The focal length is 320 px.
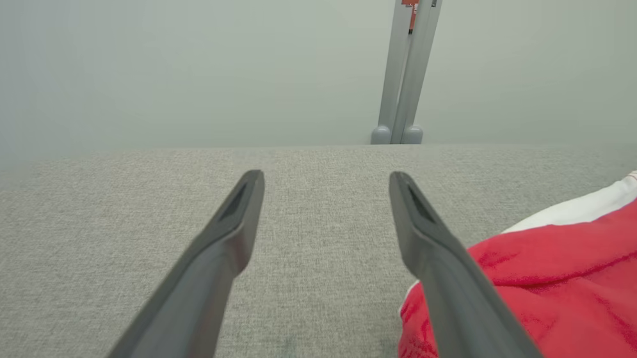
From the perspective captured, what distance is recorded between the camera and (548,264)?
0.515 ft

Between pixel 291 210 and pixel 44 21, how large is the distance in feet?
1.826

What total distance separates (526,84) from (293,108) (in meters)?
0.457

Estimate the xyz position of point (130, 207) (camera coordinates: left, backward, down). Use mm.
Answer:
(145, -239, 22)

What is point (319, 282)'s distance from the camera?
18.7 centimetres

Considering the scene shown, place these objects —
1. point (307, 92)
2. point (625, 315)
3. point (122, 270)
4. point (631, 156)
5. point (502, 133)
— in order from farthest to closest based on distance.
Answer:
point (502, 133) → point (307, 92) → point (631, 156) → point (122, 270) → point (625, 315)

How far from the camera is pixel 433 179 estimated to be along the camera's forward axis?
0.906ft

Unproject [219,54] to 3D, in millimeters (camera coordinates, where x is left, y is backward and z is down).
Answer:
(169, -526, -216)

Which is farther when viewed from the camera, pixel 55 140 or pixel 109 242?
pixel 55 140

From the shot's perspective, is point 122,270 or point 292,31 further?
point 292,31

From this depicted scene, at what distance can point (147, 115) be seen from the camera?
1.916 feet

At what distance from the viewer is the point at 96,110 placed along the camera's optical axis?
57.0 cm

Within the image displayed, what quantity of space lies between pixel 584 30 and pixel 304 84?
1.700ft

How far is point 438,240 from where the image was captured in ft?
0.259

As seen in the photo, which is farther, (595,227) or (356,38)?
(356,38)

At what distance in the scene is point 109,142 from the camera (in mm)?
612

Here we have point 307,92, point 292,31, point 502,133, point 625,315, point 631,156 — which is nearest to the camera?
point 625,315

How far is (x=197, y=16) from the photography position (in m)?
0.488

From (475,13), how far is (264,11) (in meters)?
0.356

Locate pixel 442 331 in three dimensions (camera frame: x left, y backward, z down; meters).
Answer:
(-0.028, -0.071, 0.034)

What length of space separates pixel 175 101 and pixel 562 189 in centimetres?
58.6

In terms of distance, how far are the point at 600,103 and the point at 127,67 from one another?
93.5 centimetres

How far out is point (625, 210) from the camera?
204 millimetres
